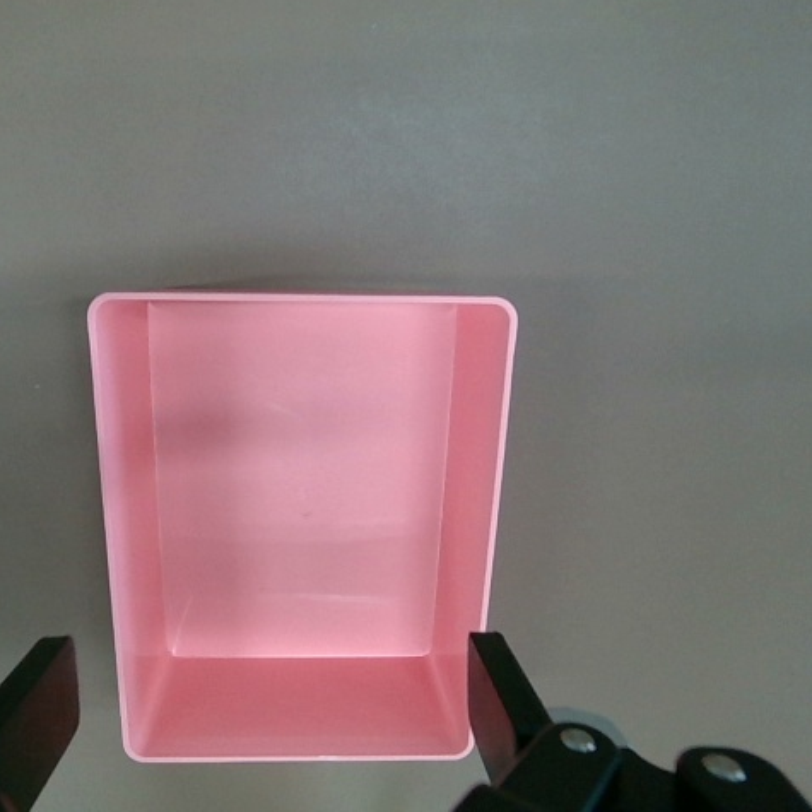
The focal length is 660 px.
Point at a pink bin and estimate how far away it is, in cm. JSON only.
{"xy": [300, 522], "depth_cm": 51.1}
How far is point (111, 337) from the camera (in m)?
0.395
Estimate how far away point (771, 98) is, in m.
0.434
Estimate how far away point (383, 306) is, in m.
0.465
